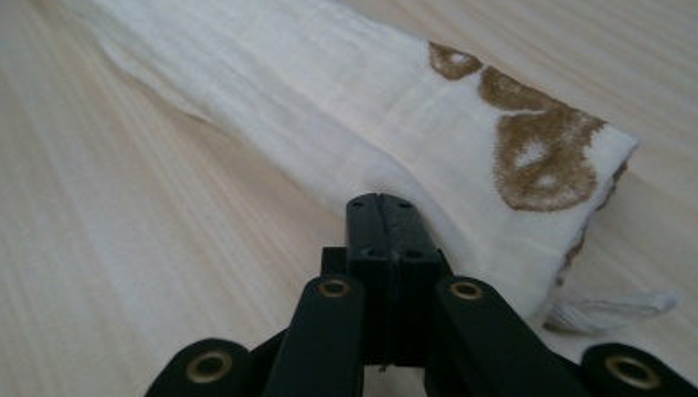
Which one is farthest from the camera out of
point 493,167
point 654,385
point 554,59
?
point 554,59

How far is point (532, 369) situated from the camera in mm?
51

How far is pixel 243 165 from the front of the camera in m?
0.131

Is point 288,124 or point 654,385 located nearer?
point 654,385

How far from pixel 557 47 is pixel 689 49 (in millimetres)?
44

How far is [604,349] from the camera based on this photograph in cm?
5.7

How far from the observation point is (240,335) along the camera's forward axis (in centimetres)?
10.7

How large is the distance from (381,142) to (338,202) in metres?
0.021

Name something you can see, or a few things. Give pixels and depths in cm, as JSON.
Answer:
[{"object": "cloth", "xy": [336, 99], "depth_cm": 11.9}]

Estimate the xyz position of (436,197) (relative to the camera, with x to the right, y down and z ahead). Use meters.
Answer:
(0.022, 0.000, 0.098)

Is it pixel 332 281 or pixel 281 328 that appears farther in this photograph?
pixel 281 328

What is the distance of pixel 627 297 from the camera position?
0.344ft

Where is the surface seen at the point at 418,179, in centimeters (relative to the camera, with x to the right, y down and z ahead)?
(1.8, -0.5, 10.0)

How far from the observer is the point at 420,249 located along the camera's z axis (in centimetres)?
7.7

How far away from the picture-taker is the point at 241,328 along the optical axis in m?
0.108

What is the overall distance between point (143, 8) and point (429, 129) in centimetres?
13.5

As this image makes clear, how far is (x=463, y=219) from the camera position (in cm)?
9.5

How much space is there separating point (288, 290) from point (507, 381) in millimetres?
73
